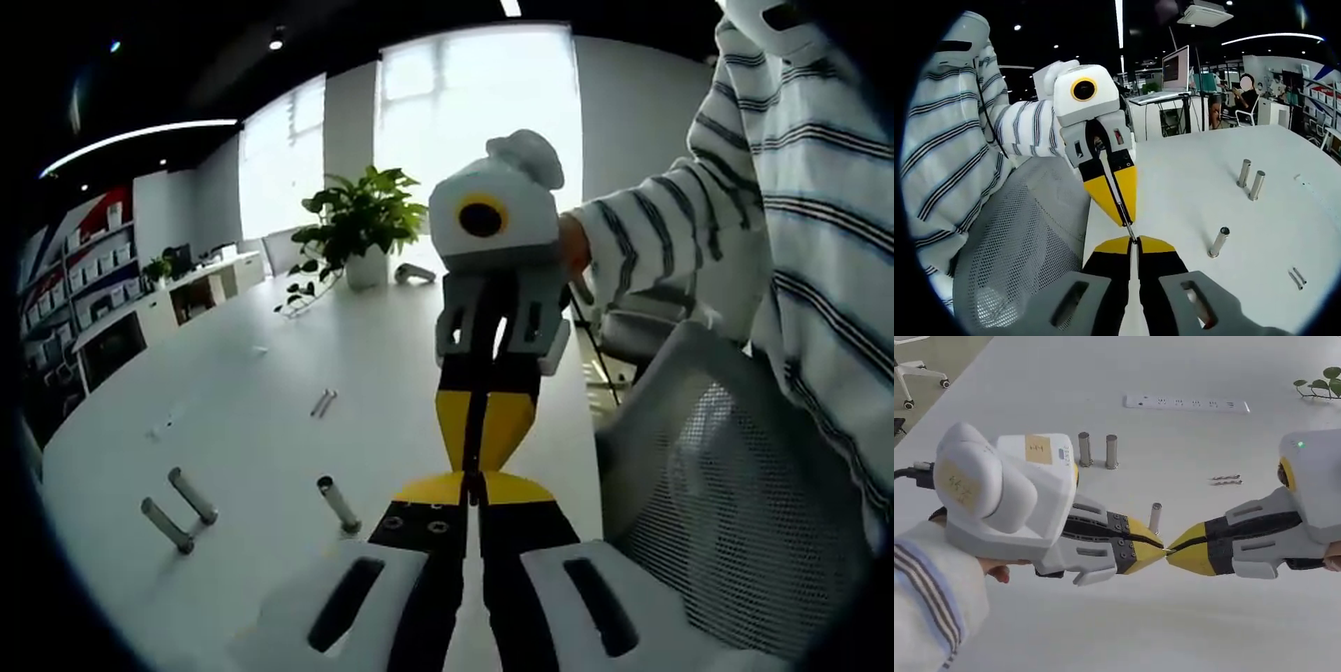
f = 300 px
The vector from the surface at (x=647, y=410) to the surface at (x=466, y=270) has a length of 8.5 inches.
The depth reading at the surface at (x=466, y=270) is 7.4 inches.
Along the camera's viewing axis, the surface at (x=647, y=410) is 9.6 inches out.
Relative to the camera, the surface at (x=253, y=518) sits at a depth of 7.4 inches.
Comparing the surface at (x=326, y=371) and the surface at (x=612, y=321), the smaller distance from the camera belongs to the surface at (x=326, y=371).
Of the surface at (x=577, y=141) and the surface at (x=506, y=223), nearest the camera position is the surface at (x=506, y=223).
